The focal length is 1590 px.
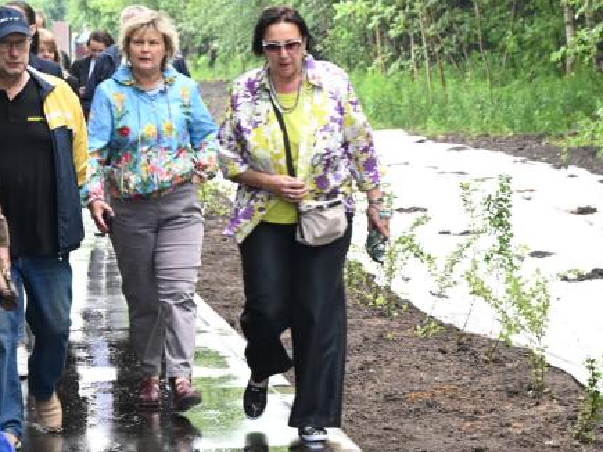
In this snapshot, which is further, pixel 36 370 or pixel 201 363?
pixel 201 363

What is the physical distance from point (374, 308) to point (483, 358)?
2.00 m

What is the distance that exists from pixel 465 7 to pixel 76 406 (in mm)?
25379

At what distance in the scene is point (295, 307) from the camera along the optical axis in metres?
6.98

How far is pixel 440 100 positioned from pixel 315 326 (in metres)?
22.8

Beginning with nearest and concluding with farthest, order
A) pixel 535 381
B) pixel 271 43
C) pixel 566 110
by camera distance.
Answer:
pixel 271 43, pixel 535 381, pixel 566 110

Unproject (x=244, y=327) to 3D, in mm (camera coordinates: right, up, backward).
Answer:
(-253, -453, -7082)

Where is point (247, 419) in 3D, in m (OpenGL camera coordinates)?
(-0.25, -0.90, -7.38)

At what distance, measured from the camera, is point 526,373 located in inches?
344

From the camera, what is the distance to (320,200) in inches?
270

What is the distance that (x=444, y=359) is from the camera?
366 inches

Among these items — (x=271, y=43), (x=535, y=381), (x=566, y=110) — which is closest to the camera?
(x=271, y=43)

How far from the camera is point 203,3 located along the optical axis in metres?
55.8

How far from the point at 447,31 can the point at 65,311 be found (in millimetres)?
26409

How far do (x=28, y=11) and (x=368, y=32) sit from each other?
29.9 m

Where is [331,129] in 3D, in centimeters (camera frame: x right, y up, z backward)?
(13, 41, -687)

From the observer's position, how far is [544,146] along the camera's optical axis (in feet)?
74.0

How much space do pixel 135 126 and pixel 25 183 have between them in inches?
30.7

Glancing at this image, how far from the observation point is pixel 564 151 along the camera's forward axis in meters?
21.0

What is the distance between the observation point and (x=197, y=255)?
7721 millimetres

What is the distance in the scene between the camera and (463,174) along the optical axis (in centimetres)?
1895

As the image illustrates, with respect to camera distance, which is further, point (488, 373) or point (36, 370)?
point (488, 373)

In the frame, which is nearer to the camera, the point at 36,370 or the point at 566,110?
the point at 36,370
